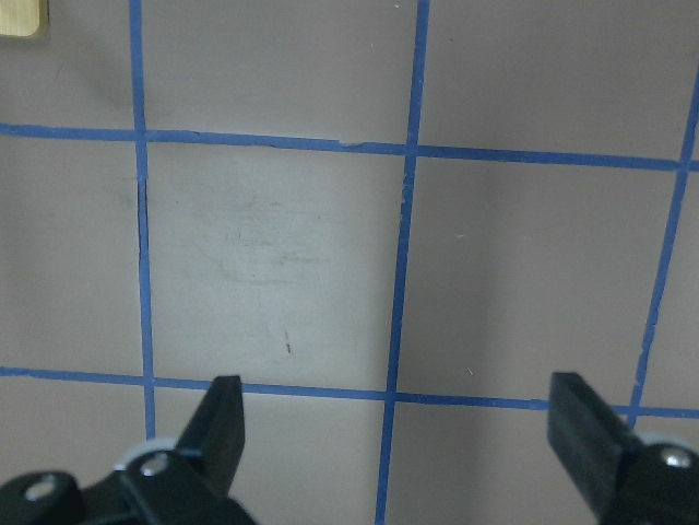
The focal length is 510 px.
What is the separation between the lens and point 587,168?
0.445 meters

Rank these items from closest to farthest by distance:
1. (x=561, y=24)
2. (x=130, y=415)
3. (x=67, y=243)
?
(x=561, y=24) → (x=67, y=243) → (x=130, y=415)

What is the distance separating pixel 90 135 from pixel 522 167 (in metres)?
0.379

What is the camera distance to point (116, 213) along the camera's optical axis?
462 millimetres

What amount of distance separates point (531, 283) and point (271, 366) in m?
0.258

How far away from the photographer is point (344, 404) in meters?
0.503

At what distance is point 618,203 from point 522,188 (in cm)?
8.7

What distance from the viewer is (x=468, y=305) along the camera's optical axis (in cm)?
47.7

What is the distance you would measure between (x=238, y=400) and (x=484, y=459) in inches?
17.34

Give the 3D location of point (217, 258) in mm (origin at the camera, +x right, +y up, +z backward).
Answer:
(-129, 2, -471)

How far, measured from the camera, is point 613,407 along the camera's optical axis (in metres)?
0.498

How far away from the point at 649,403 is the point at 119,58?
0.580 metres

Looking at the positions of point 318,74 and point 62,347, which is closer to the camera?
point 318,74

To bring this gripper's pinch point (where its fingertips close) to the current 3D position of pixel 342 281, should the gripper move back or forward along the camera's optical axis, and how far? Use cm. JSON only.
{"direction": "forward", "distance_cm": 31.5}

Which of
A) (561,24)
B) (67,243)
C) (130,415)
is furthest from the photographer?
(130,415)

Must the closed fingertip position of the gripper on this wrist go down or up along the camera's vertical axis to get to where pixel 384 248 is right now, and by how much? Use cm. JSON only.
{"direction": "up", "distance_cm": 4.9}

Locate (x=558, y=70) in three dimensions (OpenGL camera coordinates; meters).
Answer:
(0.168, 0.159, -0.427)

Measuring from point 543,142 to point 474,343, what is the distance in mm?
193

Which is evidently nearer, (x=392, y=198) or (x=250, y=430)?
(x=392, y=198)

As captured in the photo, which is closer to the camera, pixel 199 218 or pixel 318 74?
pixel 318 74

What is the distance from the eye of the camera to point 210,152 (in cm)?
44.8

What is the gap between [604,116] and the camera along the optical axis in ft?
1.426

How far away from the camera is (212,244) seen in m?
0.468

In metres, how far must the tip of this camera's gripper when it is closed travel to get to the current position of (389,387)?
0.350

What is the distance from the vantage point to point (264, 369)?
0.496m

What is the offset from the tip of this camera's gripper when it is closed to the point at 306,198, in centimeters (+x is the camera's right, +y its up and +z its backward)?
(-5.8, 9.4, -29.7)

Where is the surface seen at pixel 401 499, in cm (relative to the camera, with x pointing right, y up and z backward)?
(4.4, -24.6, -52.7)
